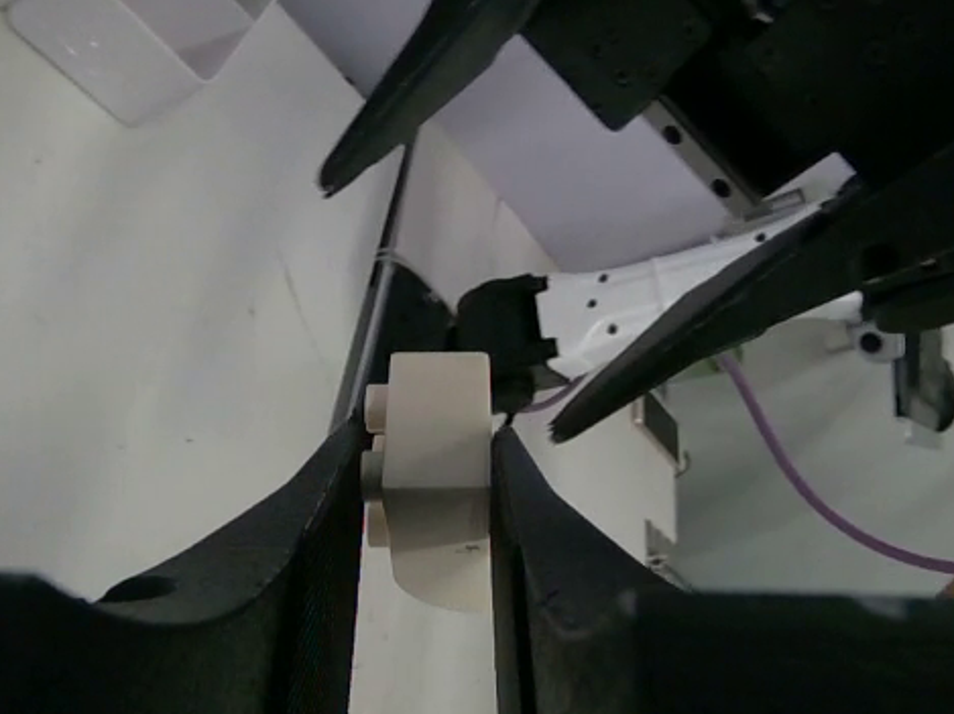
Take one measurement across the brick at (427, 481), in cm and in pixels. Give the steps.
True span ~ 5.2 cm
Endpoints: (427, 352), (427, 603)
Span in the image = 603 - 352 = 251 px
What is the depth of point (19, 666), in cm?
3.8
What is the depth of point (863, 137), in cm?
16.9
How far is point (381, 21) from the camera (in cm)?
69.8
